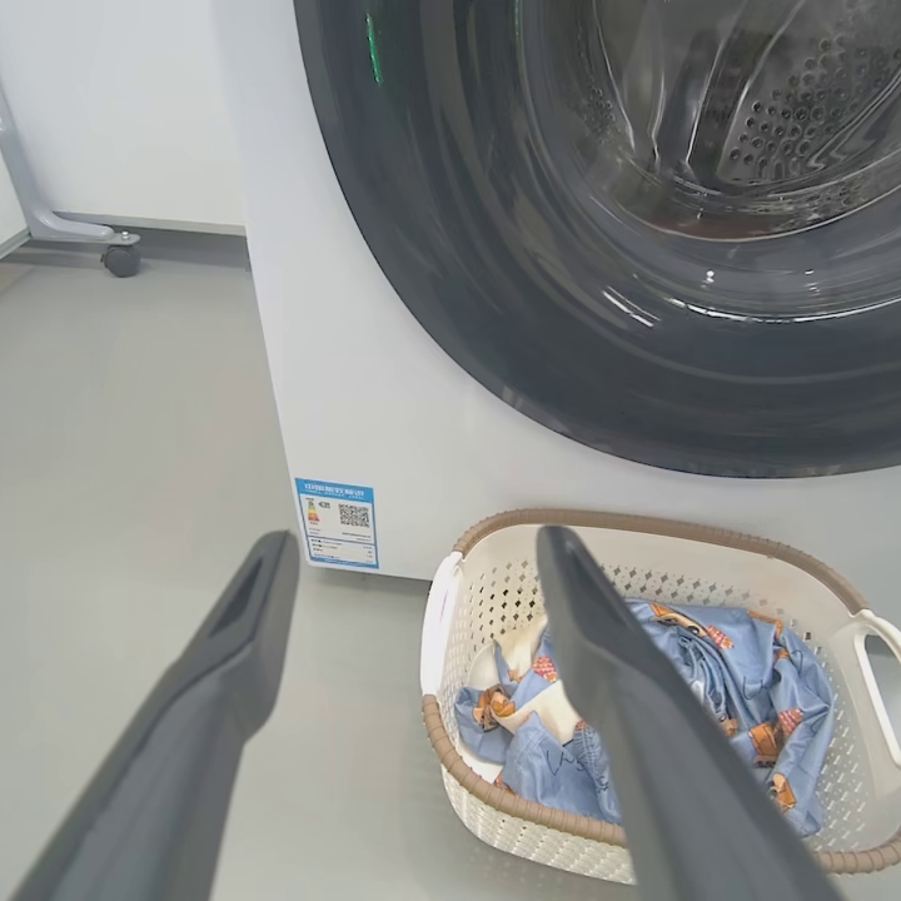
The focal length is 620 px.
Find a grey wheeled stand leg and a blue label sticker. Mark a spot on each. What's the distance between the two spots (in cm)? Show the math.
Grey wheeled stand leg: pixel (51, 227), depth ≈ 93.7 cm
Blue label sticker: pixel (335, 504), depth ≈ 48.7 cm
Gap across the image ≈ 61.4 cm
Depth gap = 93.7 − 48.7 = 45.0 cm
Total distance = √(gap across the image² + depth gap²) = √(61.4² + 45.0²) = 76.1 cm
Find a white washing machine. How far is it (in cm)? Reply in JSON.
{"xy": [725, 264], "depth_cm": 33.5}
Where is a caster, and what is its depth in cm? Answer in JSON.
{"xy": [119, 258], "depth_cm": 95.7}
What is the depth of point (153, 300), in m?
0.946
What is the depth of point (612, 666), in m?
0.075
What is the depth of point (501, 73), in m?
0.269
